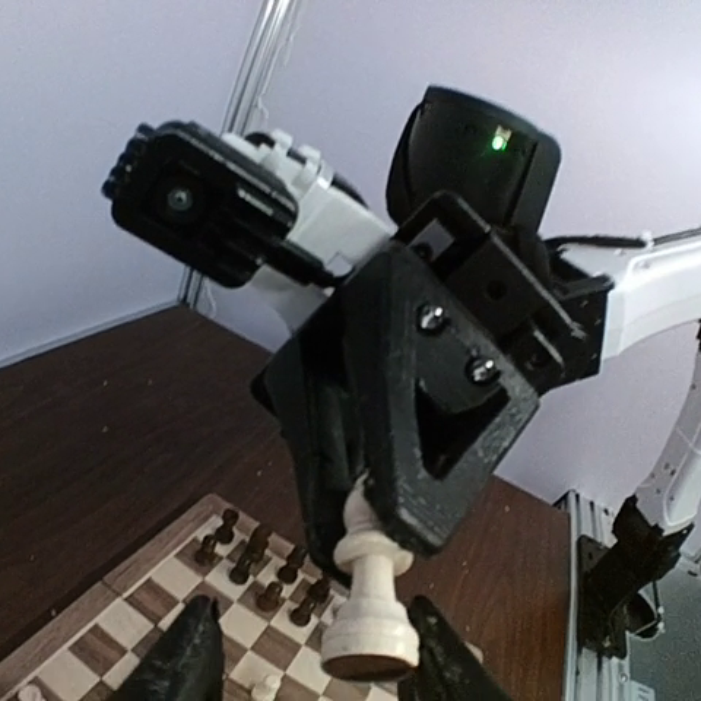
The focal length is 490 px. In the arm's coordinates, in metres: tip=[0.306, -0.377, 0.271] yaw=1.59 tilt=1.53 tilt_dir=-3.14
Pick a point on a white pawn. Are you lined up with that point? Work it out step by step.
White pawn: pixel (371, 638)
Where the gripper would land if lowered vertically: (310, 619)
Gap right in the image ~ 0.003 m
Gap up in the image ~ -0.019 m
Image right, in the arm's axes = (cos(yaw), sin(yaw)) = (cos(1.59), sin(1.59)) = (-0.019, 1.000)
Image up, in the arm's axes = (-sin(yaw), cos(yaw)) = (-1.000, -0.019)
Move = gap right * image right + gap up * image up = 0.003 * (-0.019, 1.000) + (-0.019) * (-1.000, -0.019) = (0.019, 0.003) m
Goal = tip + move = (0.306, -0.377) + (0.019, 0.003) = (0.325, -0.374) m
Distance to move = sqrt(0.019**2 + 0.003**2) = 0.019 m
Lined up (within 0.02 m)? 0.019 < 0.02, so yes
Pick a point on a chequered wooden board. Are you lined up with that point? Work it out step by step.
Chequered wooden board: pixel (102, 646)
Where the gripper would land if lowered vertically: (310, 619)
Gap right in the image ~ -0.074 m
Gap up in the image ~ 0.098 m, ignoring height (the point only appears below the landing spot because of the viewpoint)
Image right, in the arm's axes = (cos(yaw), sin(yaw)) = (cos(1.59), sin(1.59)) = (-0.019, 1.000)
Image up, in the arm's axes = (-sin(yaw), cos(yaw)) = (-1.000, -0.019)
Move = gap right * image right + gap up * image up = -0.074 * (-0.019, 1.000) + 0.098 * (-1.000, -0.019) = (-0.097, -0.076) m
Goal = tip + move = (0.306, -0.377) + (-0.097, -0.076) = (0.209, -0.453) m
Distance to move = sqrt((-0.097)**2 + (-0.076)**2) = 0.123 m
Lined up (within 0.02 m)? 0.123 >= 0.02, so no
